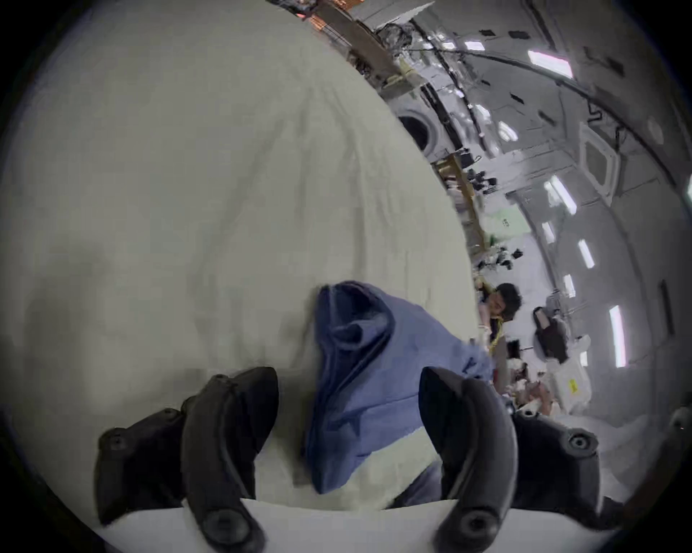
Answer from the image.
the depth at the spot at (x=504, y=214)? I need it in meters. 4.35 m
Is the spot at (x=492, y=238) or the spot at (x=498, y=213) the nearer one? the spot at (x=492, y=238)
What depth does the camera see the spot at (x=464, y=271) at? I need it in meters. 0.79 m
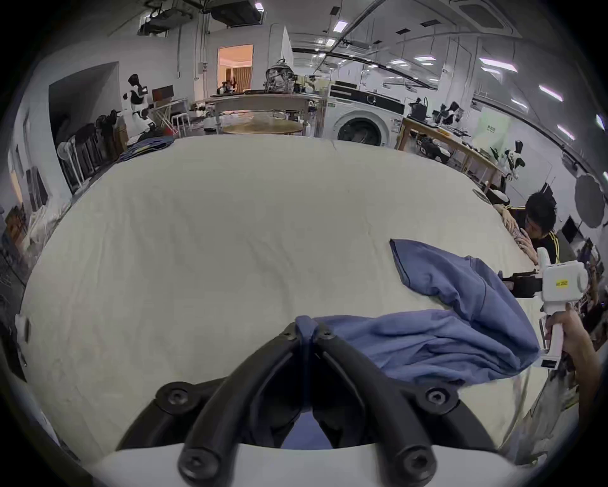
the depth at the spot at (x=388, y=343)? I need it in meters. 0.15 m
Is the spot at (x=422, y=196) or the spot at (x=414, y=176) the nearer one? the spot at (x=422, y=196)
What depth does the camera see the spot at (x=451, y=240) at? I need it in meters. 0.34 m
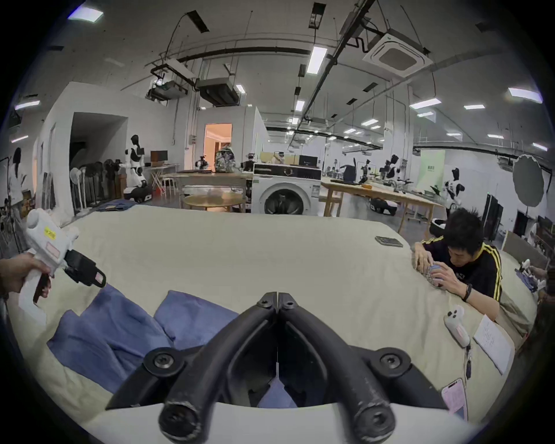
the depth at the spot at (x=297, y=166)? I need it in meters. 1.34 m
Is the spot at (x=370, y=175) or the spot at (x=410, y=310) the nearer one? the spot at (x=410, y=310)
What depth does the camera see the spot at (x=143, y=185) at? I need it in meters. 2.84 m
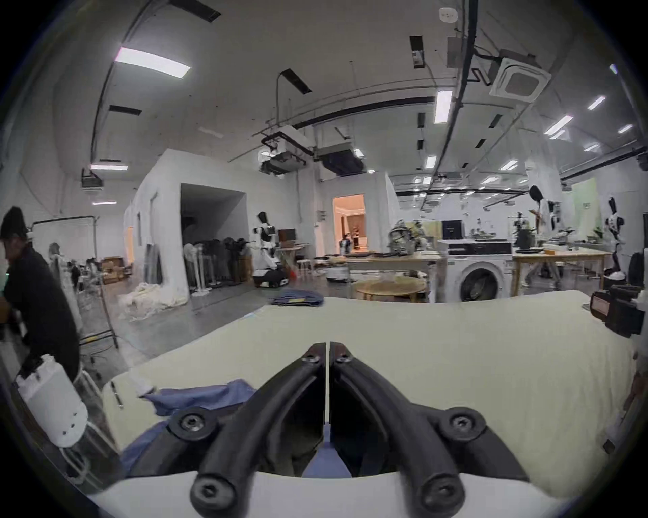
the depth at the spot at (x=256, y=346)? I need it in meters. 0.59 m
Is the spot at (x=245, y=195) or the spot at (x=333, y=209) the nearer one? the spot at (x=245, y=195)
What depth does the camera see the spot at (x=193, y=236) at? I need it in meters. 5.22 m
